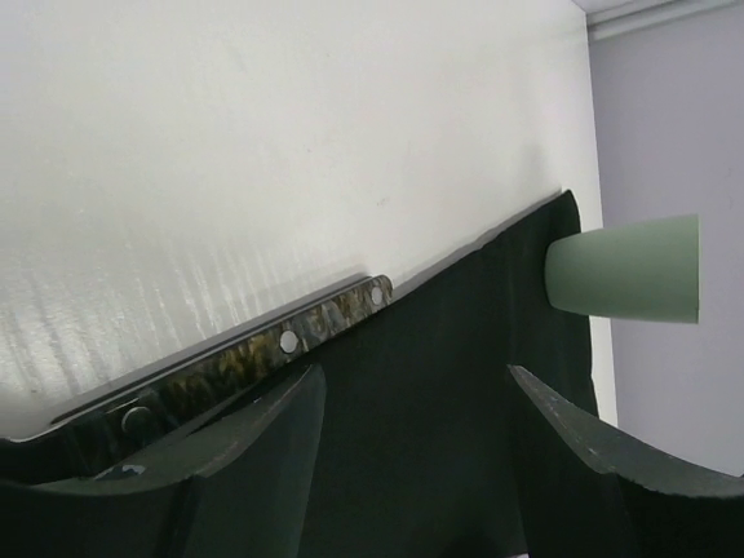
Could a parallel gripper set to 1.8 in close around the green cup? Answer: No
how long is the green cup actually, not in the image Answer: 4.0 in
